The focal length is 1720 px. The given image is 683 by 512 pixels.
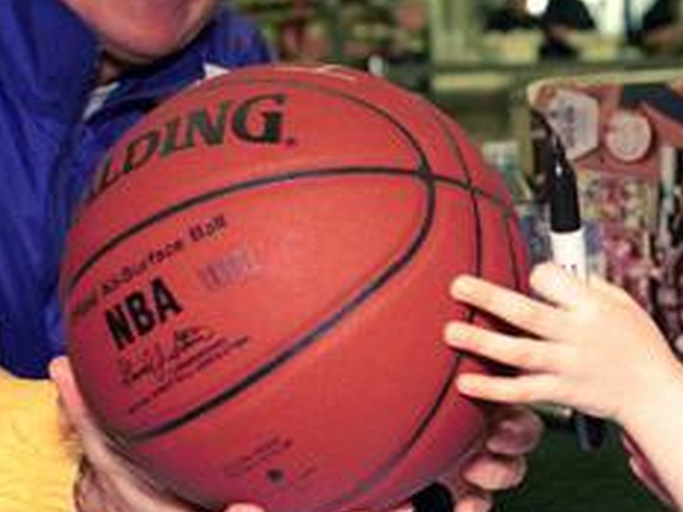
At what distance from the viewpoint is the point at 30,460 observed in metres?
1.38

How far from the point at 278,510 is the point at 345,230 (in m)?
0.19

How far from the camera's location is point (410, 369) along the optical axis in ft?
3.64

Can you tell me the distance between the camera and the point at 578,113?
7.09 feet

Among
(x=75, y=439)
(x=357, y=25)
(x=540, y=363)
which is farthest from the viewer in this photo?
(x=357, y=25)

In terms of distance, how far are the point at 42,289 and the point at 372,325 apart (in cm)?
80

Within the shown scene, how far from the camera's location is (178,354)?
1.12 metres

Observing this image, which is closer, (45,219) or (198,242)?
(198,242)

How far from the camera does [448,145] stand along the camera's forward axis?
123 cm

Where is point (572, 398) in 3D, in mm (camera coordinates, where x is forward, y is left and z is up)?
(1078, -145, -90)

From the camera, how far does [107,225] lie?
119 centimetres

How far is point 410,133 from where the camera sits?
121cm

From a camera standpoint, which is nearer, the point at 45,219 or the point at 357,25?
the point at 45,219

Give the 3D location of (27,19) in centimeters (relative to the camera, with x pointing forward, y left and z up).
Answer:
(179, 32, 24)

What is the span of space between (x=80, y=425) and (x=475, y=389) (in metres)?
0.33

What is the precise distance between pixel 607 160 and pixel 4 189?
76 centimetres

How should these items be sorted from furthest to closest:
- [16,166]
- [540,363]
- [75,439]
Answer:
[16,166]
[75,439]
[540,363]

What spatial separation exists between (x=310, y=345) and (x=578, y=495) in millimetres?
499

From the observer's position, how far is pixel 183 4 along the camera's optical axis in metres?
1.90

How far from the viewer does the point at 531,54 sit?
1096 cm

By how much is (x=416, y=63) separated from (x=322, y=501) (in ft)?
26.1

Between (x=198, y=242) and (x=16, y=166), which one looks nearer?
(x=198, y=242)

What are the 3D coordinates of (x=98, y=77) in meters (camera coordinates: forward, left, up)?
(1.99, 0.28, 0.20)
